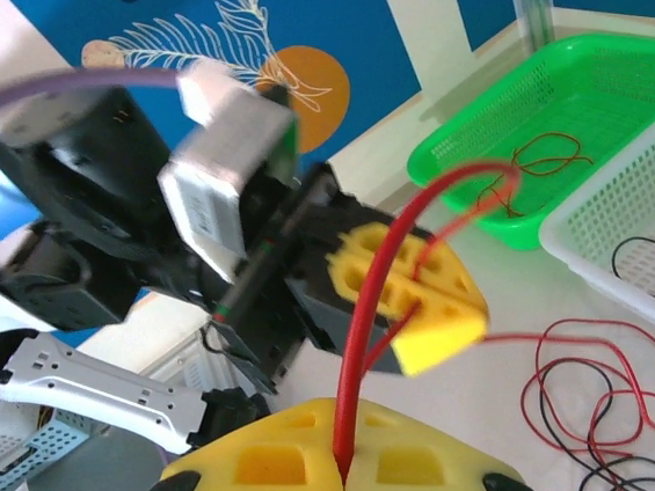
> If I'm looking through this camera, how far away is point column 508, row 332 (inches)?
21.9 inches
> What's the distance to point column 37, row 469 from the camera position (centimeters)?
77.0 centimeters
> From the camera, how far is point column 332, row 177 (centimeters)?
22.6 centimeters
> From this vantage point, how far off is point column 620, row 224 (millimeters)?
542 millimeters
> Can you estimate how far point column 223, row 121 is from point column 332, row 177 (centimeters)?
8.5 centimeters
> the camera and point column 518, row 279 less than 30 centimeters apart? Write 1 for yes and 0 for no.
0
